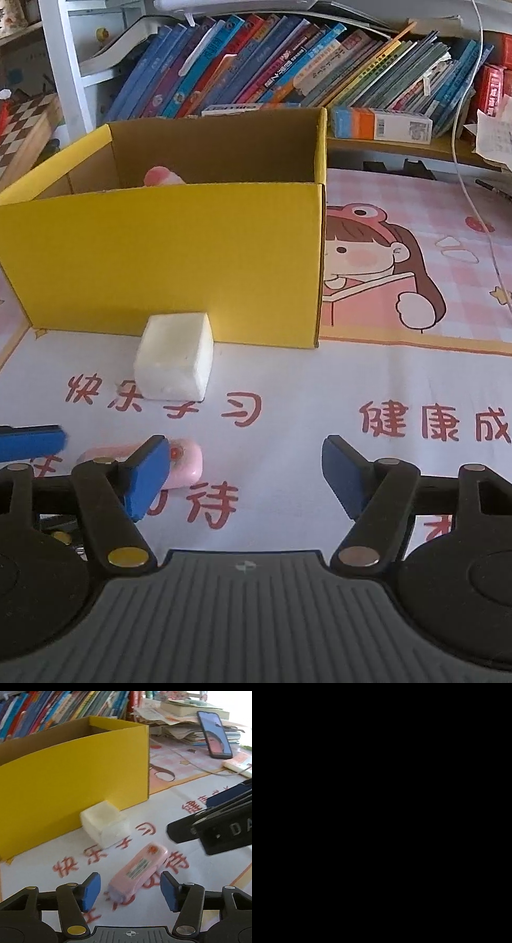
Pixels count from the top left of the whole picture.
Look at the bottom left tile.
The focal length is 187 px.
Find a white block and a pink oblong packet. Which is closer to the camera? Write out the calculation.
White block: pixel (104, 823), depth: about 20.8 cm
Pink oblong packet: pixel (139, 871), depth: about 17.2 cm
Comparison: 17.2 < 20.8
Answer: pink oblong packet
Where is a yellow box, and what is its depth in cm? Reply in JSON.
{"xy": [56, 789], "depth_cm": 19.4}
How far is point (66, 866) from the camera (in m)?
0.200
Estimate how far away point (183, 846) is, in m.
0.215
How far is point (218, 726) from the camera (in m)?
0.436
